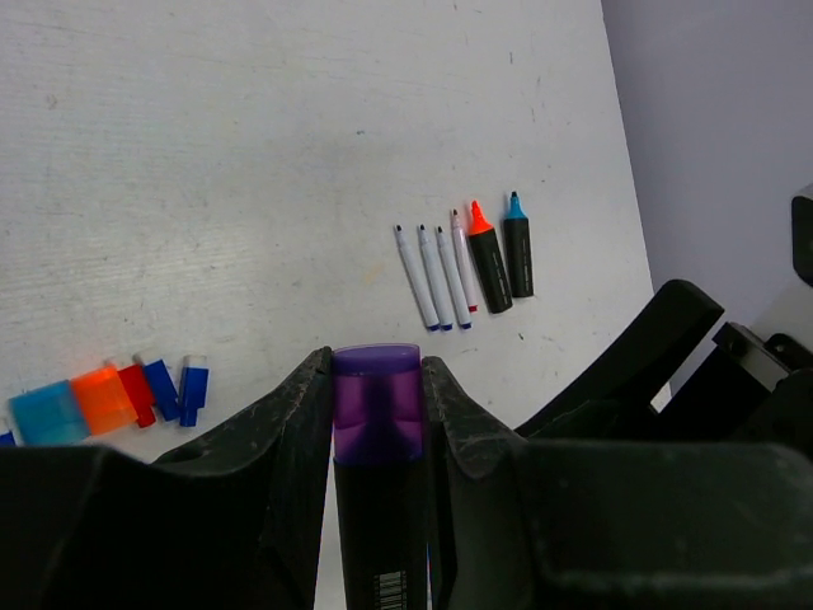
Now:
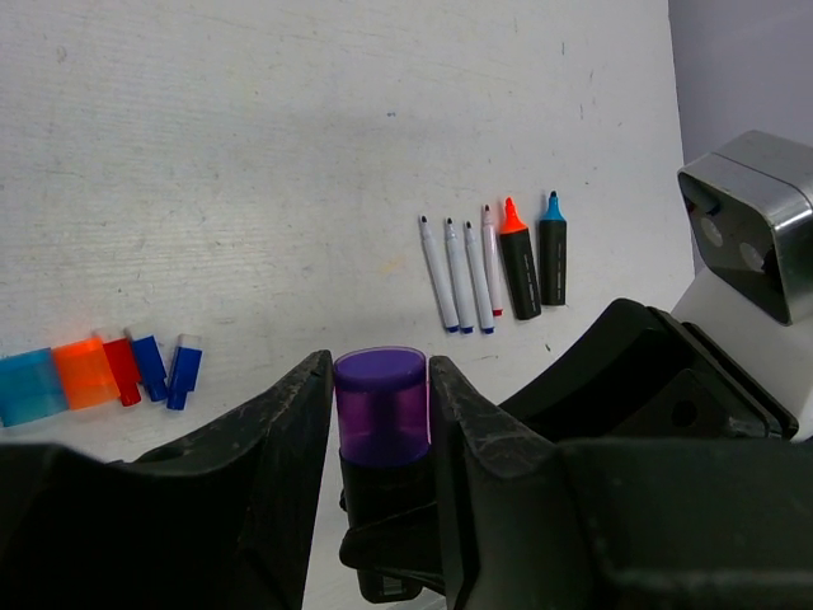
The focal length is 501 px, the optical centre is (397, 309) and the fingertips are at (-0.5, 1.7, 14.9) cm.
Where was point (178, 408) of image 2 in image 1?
[190, 425]
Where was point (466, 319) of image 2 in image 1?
[445, 317]
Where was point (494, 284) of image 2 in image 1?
[468, 282]
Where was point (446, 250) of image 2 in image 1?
[421, 255]
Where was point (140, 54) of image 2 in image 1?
[124, 95]
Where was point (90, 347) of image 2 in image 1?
[106, 375]
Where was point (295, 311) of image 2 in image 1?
[288, 325]
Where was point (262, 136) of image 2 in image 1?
[244, 163]
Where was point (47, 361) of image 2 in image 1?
[67, 392]
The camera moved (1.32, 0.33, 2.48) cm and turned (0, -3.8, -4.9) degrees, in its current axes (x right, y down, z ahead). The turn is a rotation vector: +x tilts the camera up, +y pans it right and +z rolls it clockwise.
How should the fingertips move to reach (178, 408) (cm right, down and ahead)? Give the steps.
In image 1: (190, 425)
Lens distortion: small
With the camera's turn undone = (190, 425) rotated by (0, 3.8, 4.9) degrees = (219, 406)
Disparity in x = 219 - 178 = 41 px
Pixels from centre = 219 - 397 = -178 px
Depth = (focal length * move right - pixels from centre * move ahead) / disparity = (501 * 1.32 - (-178) * 2.48) / 41 = (661.32 - (-441.44)) / 41 = 1102.76 / 41 = 26.9 cm
Right of the camera = (x - centre x) * depth / focal length = (178 - 397) * 26.9 / 501 = -11.8 cm
Down from the camera = (y - centre y) * depth / focal length = (408 - 309) * 26.9 / 501 = 5.3 cm
Offset = (right, down, depth) - fingertips = (-11.8, 5.3, 26.9) - (-0.5, 1.7, 14.9) = (-11.3, 3.6, 12.0) cm
Is that point where the fingertips would close? no
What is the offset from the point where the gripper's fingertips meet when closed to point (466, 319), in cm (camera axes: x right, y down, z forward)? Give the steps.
In image 1: (445, 317)
Lens distortion: small
With the camera's turn undone = (445, 317) rotated by (0, 3.8, 4.9) degrees = (478, 323)
Disparity in x = 478 - 466 = 12 px
Pixels from centre = 478 - 397 = 81 px
Depth = (focal length * move right - pixels from centre * move ahead) / disparity = (501 * 1.32 - 81 * 2.48) / 12 = (661.32 - 200.88) / 12 = 460.44 / 12 = 38.4 cm
Right of the camera = (x - centre x) * depth / focal length = (466 - 397) * 38.4 / 501 = 5.3 cm
Down from the camera = (y - centre y) * depth / focal length = (319 - 309) * 38.4 / 501 = 0.8 cm
Offset = (right, down, depth) - fingertips = (5.3, 0.8, 38.4) - (-0.5, 1.7, 14.9) = (5.8, -0.9, 23.5) cm
Is that point where the fingertips would close? no
